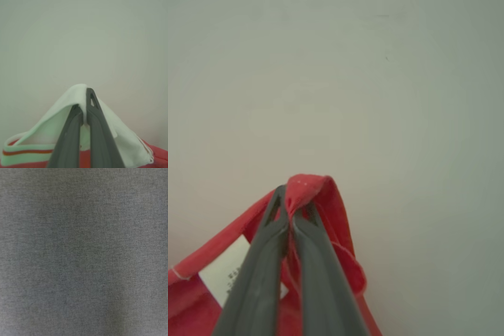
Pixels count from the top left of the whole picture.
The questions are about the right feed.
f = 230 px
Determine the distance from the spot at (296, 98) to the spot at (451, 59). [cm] approximately 12.9 cm
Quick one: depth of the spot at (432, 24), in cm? approximately 19.7 cm
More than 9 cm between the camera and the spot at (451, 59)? yes
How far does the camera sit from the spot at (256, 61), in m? approximately 0.204 m
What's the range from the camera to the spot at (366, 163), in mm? approximately 219 mm
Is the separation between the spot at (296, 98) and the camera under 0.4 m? yes
